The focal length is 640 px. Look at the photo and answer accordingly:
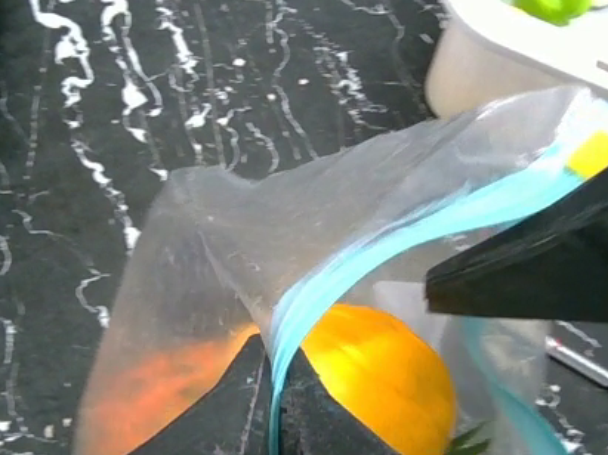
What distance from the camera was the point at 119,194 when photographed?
0.427 meters

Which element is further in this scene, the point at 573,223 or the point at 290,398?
the point at 573,223

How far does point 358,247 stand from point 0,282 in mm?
329

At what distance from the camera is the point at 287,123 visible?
45.8 centimetres

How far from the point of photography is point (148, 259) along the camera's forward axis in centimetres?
40.0

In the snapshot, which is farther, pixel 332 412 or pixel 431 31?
pixel 431 31

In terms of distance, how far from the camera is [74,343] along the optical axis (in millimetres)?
392

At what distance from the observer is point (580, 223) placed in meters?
0.149

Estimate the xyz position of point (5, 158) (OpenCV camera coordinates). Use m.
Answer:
(-0.201, -0.046, 0.427)

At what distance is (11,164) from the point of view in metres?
0.426

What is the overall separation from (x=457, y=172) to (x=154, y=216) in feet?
0.940

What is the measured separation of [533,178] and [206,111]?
32.5 centimetres

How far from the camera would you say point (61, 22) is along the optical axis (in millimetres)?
465

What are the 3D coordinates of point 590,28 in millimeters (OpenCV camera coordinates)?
(219, -151, 503)

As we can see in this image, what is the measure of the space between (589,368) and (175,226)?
28.3 cm

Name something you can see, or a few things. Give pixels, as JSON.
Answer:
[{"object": "clear crinkly plastic zip-top bag", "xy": [231, 235]}, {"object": "orange pineapple", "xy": [379, 374]}, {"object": "white tub", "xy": [474, 49]}]

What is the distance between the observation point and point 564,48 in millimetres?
324

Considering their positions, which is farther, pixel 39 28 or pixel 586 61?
pixel 39 28
